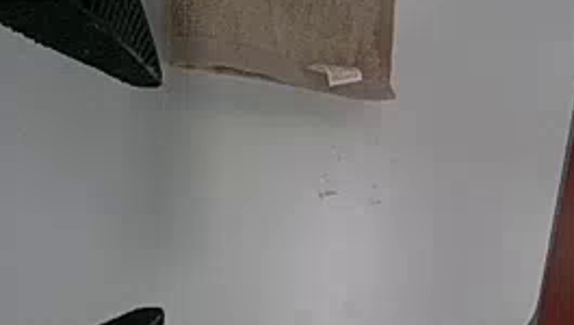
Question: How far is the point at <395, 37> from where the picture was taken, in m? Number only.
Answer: 0.366

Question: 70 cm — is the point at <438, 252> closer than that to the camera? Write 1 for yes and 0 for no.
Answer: 1

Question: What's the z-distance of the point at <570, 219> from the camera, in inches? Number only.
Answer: 80.8

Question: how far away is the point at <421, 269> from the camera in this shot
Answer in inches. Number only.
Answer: 16.0

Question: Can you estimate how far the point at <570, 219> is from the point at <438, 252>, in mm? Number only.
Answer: 2036

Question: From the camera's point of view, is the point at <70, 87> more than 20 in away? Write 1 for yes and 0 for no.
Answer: 0

